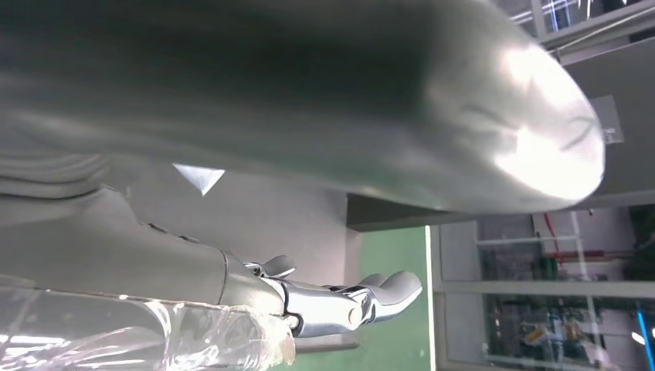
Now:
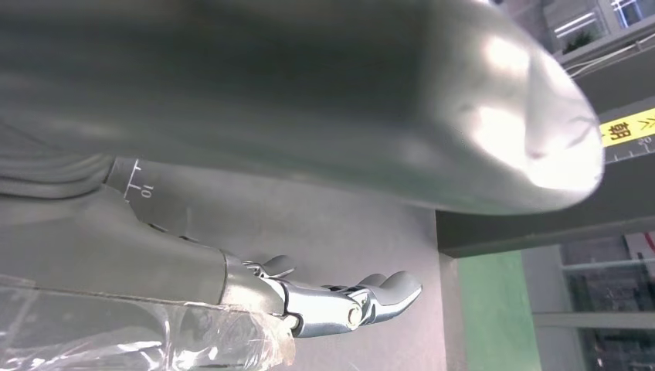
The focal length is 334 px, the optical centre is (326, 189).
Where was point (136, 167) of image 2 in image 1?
hidden
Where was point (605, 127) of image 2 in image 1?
hidden
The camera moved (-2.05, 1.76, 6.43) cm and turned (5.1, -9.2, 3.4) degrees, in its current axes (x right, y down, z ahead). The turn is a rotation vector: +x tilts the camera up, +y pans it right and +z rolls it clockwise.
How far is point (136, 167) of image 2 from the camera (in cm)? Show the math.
In image 1: hidden, so can't triangulate
Depth by eye: about 17.2 cm
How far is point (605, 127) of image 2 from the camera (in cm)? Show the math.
In image 1: hidden, so can't triangulate
Depth by eye: about 28.2 cm
